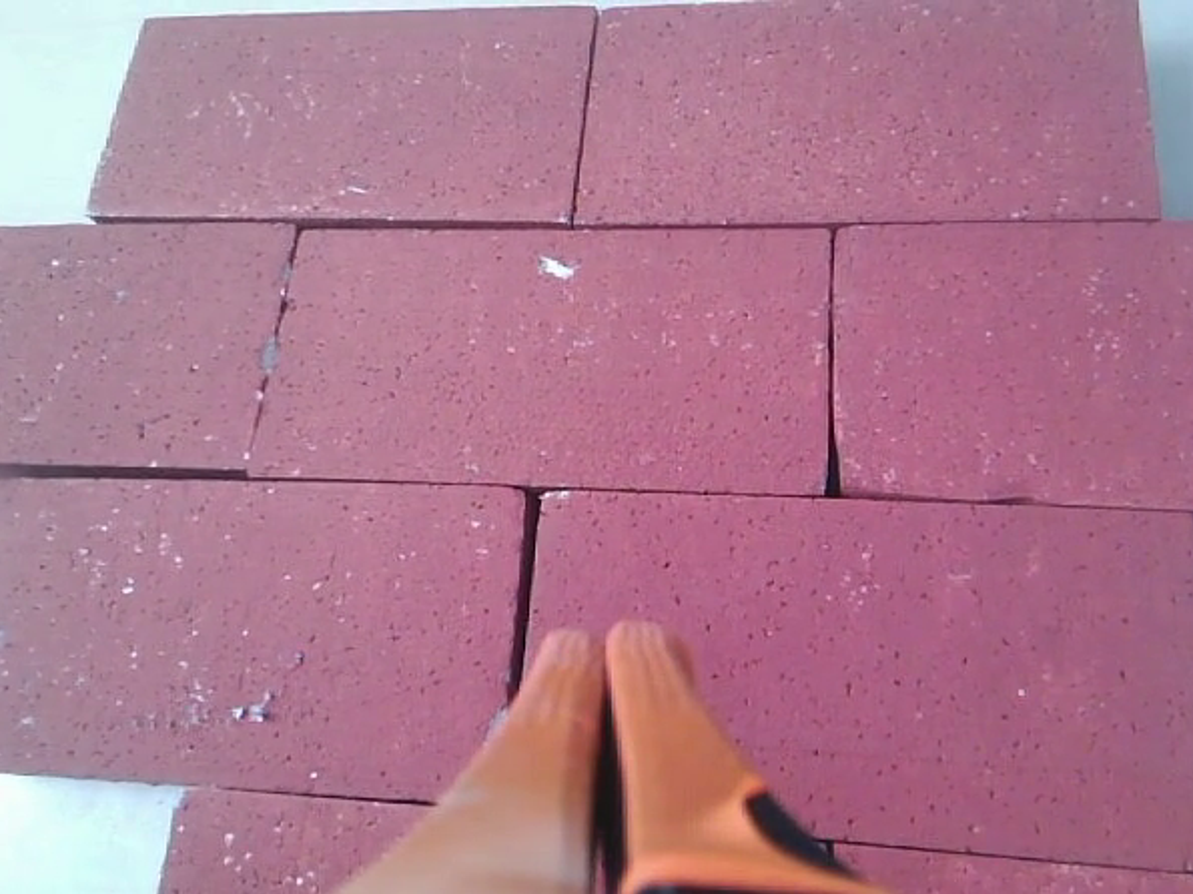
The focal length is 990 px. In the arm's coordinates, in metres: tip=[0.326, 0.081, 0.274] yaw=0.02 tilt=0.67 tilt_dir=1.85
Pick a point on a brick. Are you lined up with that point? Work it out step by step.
Brick: pixel (544, 359)
Spot straight below the gripper: (737, 722)
Gap right in the picture ≈ -0.078 m
Gap up in the picture ≈ 0.146 m
Picture right, in the arm's axes = (cos(yaw), sin(yaw)) = (cos(0.02), sin(0.02)) = (1.000, 0.020)
Picture up, in the arm's axes = (-sin(yaw), cos(yaw)) = (-0.020, 1.000)
Move = gap right × picture right + gap up × picture up = -0.078 × (1.000, 0.020) + 0.146 × (-0.020, 1.000) = (-0.081, 0.144) m
Target = tip + move = (0.326, 0.081) + (-0.081, 0.144) = (0.245, 0.225) m
Distance to move = √((-0.081)² + 0.144²) = 0.165 m
Lined up (within 0.02 m)? 0.165 ≥ 0.02, so no
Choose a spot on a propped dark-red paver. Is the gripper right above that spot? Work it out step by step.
Propped dark-red paver: pixel (945, 676)
Spot straight below the gripper: (737, 722)
Gap right in the picture ≈ 0.072 m
Gap up in the picture ≈ 0.017 m
Picture right, in the arm's axes = (cos(yaw), sin(yaw)) = (cos(0.02), sin(0.02)) = (1.000, 0.020)
Picture up, in the arm's axes = (-sin(yaw), cos(yaw)) = (-0.020, 1.000)
Move = gap right × picture right + gap up × picture up = 0.072 × (1.000, 0.020) + 0.017 × (-0.020, 1.000) = (0.072, 0.018) m
Target = tip + move = (0.326, 0.081) + (0.072, 0.018) = (0.398, 0.099) m
Distance to move = √(0.072² + 0.018²) = 0.074 m
Lined up (within 0.02 m)? 0.074 ≥ 0.02, so no
